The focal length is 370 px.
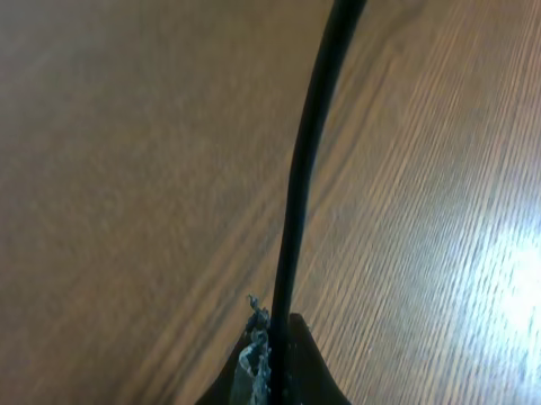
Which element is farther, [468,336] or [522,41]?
[522,41]

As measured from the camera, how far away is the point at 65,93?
201mm

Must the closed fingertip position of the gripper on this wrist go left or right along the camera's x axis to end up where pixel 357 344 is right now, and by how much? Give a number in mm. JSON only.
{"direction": "right", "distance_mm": 31}

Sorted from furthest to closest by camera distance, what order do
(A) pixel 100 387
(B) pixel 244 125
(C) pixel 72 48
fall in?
(C) pixel 72 48, (B) pixel 244 125, (A) pixel 100 387

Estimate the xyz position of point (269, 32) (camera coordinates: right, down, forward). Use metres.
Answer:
(0.000, -0.106, 0.228)

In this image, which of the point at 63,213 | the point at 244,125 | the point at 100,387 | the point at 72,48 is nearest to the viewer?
the point at 100,387

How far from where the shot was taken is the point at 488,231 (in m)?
0.164

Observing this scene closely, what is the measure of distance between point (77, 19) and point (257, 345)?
0.800 feet

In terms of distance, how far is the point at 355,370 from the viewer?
136 mm

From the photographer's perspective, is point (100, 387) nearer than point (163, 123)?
Yes

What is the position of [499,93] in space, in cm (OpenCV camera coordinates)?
(13.3, -6.3, 20.6)

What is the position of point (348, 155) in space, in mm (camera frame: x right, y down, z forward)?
(40, -24, 183)

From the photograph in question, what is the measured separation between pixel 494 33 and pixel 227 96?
18.1 cm

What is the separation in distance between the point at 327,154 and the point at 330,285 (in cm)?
6.7

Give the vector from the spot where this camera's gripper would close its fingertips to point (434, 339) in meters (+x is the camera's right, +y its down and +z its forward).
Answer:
(0.062, 0.020, 0.047)

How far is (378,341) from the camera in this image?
0.141m

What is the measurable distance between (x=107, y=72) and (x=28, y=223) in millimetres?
95

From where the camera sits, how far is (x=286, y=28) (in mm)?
230

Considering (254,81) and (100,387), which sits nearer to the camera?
(100,387)

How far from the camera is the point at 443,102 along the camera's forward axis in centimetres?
20.2

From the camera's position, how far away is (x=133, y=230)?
163 mm

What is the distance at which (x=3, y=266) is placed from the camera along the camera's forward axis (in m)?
0.155

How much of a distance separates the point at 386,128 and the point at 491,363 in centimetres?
11.8

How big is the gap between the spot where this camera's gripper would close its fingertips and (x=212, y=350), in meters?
0.055

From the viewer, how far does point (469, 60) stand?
0.219 metres

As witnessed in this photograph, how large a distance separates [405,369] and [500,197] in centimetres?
9.7

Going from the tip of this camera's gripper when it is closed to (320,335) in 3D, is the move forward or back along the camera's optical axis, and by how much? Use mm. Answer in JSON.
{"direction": "forward", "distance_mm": 47}
